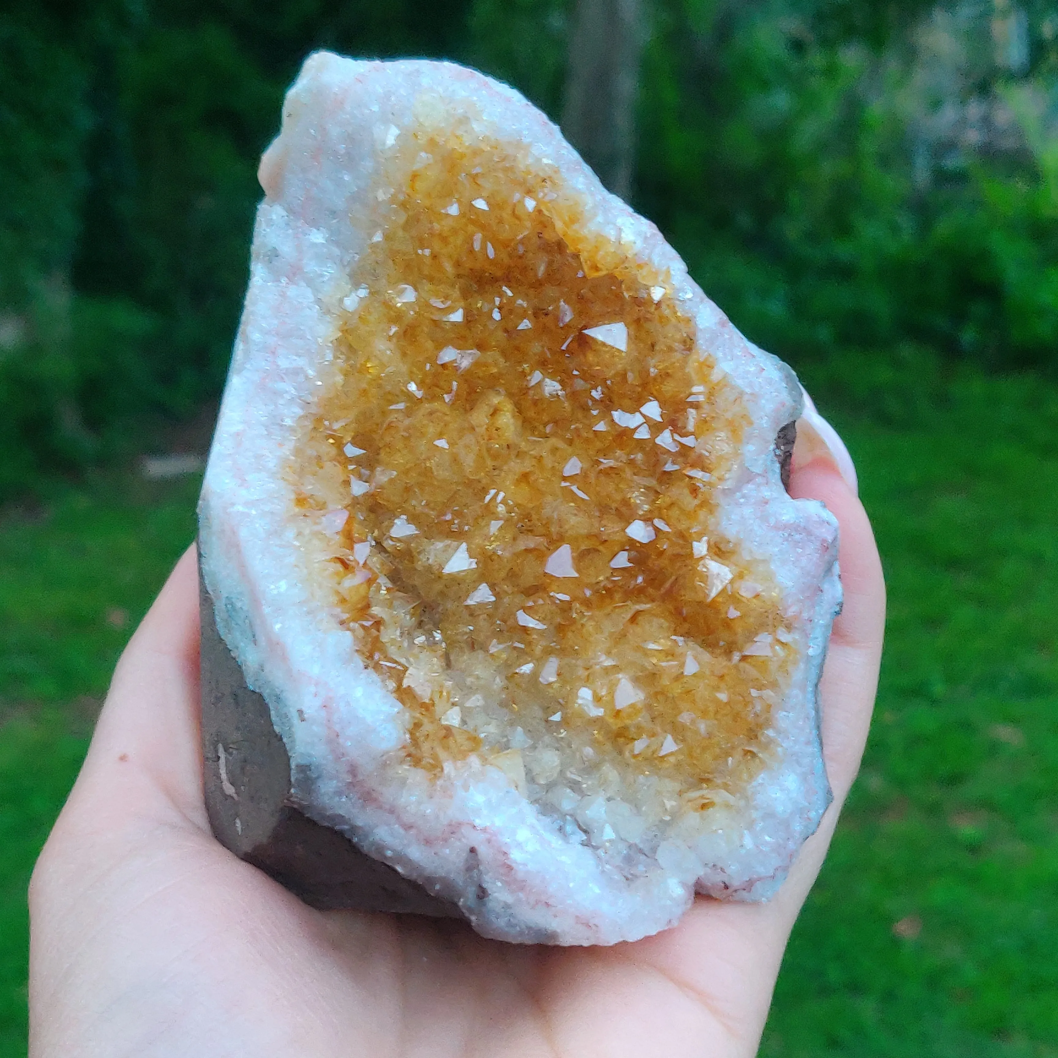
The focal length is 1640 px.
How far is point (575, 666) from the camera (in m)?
0.18
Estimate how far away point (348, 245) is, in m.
0.18
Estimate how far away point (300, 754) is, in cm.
16.6
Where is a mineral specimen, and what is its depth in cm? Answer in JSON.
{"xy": [498, 535], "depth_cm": 18.2}
